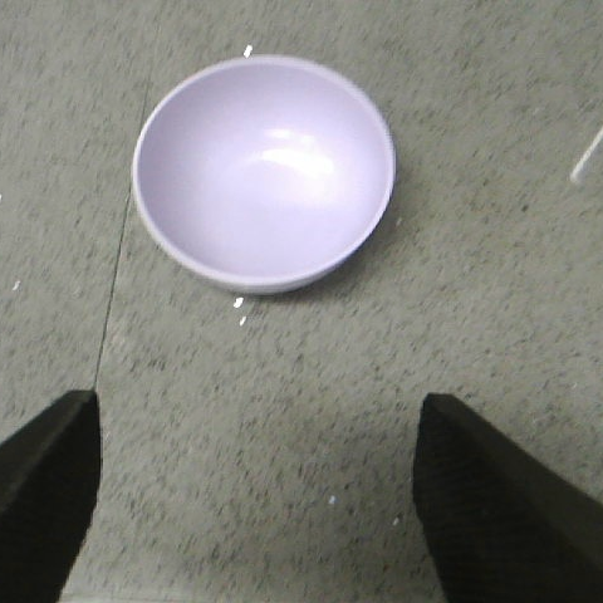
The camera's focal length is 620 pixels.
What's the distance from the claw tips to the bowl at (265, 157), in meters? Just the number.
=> 0.270
